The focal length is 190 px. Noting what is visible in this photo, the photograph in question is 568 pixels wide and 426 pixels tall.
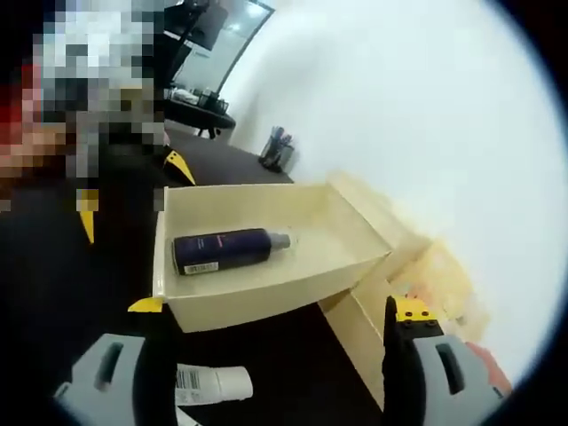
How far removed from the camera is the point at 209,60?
5.105ft

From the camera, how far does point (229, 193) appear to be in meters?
0.19

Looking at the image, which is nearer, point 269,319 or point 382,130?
point 269,319

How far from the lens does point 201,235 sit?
15.6 centimetres

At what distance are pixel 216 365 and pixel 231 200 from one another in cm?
15.9

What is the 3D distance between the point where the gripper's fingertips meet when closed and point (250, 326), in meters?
0.07

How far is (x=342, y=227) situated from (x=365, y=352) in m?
0.15

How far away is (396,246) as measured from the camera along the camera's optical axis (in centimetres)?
15.6

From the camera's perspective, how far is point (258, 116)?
0.91 m

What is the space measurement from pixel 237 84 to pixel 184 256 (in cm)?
174.0

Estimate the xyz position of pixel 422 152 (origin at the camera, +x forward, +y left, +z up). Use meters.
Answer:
(0.303, -0.300, 0.129)

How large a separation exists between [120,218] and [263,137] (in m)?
0.78

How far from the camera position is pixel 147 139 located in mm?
178

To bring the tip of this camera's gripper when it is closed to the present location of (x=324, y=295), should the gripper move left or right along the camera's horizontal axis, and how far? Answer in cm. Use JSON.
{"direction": "right", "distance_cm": 2.8}

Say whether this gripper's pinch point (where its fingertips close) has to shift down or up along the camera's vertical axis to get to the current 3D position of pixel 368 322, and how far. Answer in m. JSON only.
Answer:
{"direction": "down", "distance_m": 0.060}

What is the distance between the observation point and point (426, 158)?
297 mm

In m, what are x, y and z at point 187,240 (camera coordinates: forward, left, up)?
(0.145, 0.080, -0.024)

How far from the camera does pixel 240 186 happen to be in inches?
7.46

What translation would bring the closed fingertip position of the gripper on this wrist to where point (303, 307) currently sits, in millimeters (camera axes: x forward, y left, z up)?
(79, -15, -59)

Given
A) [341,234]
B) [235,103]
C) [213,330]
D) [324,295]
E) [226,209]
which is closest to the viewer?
[213,330]

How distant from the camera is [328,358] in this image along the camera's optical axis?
0.15m

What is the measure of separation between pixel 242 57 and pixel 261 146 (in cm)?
167.2

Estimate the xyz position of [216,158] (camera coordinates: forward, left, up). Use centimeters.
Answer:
(45.5, 17.2, 14.2)

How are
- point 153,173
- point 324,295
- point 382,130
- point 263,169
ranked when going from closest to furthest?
point 324,295 → point 153,173 → point 382,130 → point 263,169

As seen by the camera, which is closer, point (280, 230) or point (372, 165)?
point (280, 230)

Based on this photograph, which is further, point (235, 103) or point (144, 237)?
point (235, 103)

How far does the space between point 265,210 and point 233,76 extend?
79.65 inches
